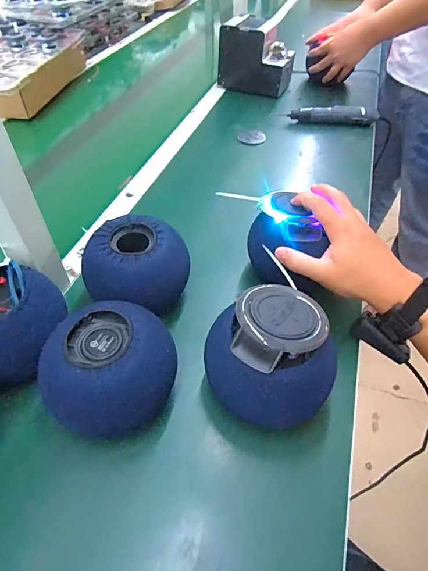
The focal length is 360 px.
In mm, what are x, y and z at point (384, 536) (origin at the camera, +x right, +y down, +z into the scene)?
(540, 795, 1154)

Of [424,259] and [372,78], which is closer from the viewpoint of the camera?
[372,78]

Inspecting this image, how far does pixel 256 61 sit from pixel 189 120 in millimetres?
247

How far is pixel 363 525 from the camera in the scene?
1.190 metres

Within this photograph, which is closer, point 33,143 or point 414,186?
point 33,143

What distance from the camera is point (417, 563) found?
109.4 centimetres

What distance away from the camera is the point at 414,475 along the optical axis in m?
1.163

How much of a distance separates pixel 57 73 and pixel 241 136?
483 millimetres

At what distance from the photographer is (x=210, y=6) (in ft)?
6.260

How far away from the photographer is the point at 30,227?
1.357 feet

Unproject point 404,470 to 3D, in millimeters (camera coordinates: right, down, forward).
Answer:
(619, 602, 1186)

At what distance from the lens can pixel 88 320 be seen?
373 millimetres

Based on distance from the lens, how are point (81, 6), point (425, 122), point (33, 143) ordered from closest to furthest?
point (33, 143) → point (425, 122) → point (81, 6)

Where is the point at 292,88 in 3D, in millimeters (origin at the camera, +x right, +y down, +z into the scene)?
(218, -551, 1019)

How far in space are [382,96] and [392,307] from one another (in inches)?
37.56

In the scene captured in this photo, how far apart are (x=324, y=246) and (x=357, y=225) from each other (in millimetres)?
45

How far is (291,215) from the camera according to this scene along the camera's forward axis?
1.508ft

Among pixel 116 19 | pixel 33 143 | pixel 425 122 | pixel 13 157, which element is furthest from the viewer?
pixel 116 19

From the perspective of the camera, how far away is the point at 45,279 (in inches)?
16.95

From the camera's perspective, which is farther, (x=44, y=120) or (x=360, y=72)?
(x=360, y=72)

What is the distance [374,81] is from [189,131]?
0.625 m

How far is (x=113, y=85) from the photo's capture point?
1.277 metres

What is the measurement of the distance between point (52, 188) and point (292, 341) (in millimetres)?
800
